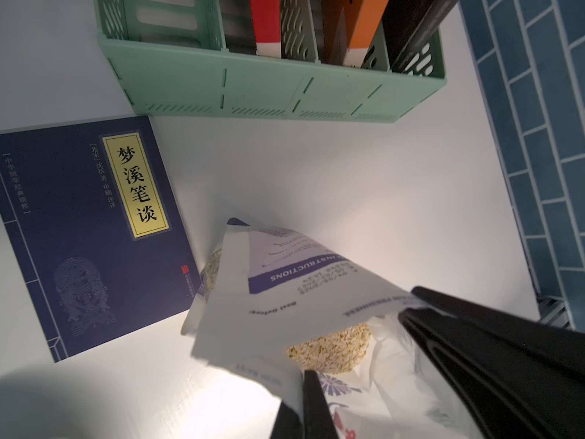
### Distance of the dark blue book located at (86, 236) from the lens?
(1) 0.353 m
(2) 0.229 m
2

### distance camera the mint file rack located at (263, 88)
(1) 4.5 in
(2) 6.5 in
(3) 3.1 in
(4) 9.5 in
4

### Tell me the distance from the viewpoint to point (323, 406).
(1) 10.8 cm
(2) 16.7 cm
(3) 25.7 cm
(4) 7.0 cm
4

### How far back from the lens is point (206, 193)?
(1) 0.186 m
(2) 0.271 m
2

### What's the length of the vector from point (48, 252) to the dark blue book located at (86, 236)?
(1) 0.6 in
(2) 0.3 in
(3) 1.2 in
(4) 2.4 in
3

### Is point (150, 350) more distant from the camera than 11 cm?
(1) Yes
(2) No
1

